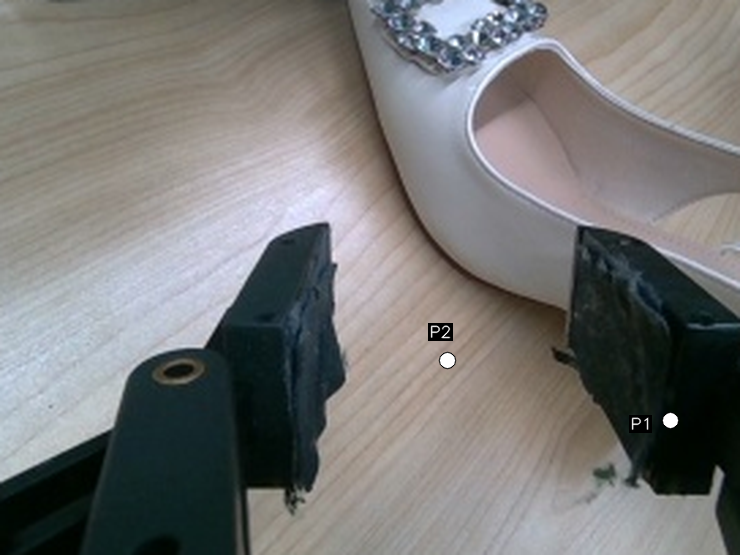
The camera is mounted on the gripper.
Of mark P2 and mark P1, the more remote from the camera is mark P2.
